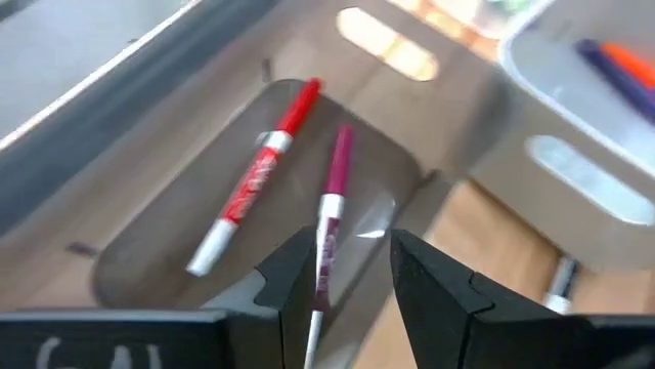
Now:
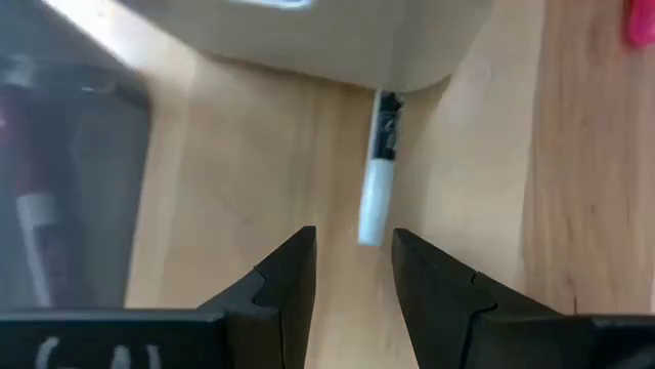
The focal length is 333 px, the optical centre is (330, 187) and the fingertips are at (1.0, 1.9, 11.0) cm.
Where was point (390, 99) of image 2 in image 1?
[574, 266]
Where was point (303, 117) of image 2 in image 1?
[510, 246]
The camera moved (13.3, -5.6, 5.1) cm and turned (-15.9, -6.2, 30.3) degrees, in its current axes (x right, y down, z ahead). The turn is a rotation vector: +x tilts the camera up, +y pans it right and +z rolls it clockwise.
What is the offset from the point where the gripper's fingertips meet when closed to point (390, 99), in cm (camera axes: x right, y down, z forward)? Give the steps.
Same point in image 1: (574, 266)
Lens distortion: small
Corrected for the turn = (574, 266) rotated by (15.9, 6.2, -30.3) degrees = (624, 19)
Shift in x = 624 - 390 = 234 px
Pixels from centre = 624 - 330 = 294 px
Depth = (focal length × move right - pixels from centre × move ahead) / shift = (333 × 13.3 - 294 × 5.1) / 234 = (4428.9 - 1499.4) / 234 = 2929.5 / 234 = 12.5 cm
Right of the camera = (x - centre x) × depth / focal length = (390 - 330) × 12.5 / 333 = 2.3 cm
Down from the camera = (y - centre y) × depth / focal length = (99 - 187) × 12.5 / 333 = -3.3 cm
Offset = (right, down, depth) - fingertips = (2.3, -3.3, 12.5) - (1.0, 1.9, 11.0) = (1.3, -5.2, 1.5) cm
Would the fingertips close on that exact spot? no
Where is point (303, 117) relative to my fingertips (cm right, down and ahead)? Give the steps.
Same point in image 1: (510, 246)
Lens distortion: small
Corrected for the turn = (510, 246) rotated by (15.9, 6.2, -30.3) degrees = (545, 39)
Shift in x = 545 - 303 = 242 px
Pixels from centre = 545 - 330 = 215 px
Depth = (focal length × move right - pixels from centre × move ahead) / shift = (333 × 13.3 - 215 × 5.1) / 242 = (4428.9 - 1096.5) / 242 = 3332.4 / 242 = 13.8 cm
Right of the camera = (x - centre x) × depth / focal length = (303 - 330) × 13.8 / 333 = -1.1 cm
Down from the camera = (y - centre y) × depth / focal length = (117 - 187) × 13.8 / 333 = -2.9 cm
Offset = (right, down, depth) - fingertips = (-1.1, -2.9, 13.8) - (1.0, 1.9, 11.0) = (-2.1, -4.8, 2.8) cm
Would the fingertips close on that exact spot? no
